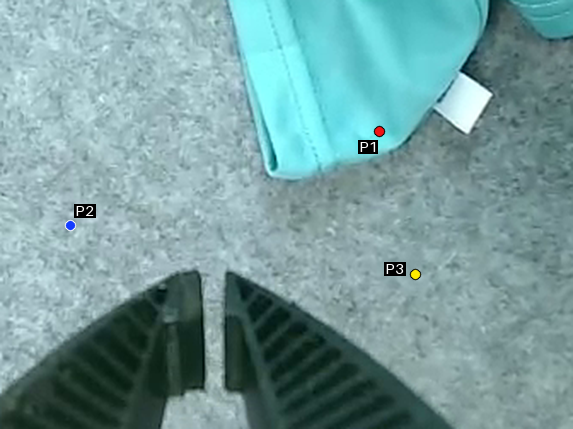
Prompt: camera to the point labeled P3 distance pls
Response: Around 24.9 cm.

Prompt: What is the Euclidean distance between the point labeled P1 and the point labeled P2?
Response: Estimated: 10.7 cm.

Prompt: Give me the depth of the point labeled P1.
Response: Close to 23.2 cm.

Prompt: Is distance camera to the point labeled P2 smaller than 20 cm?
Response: no

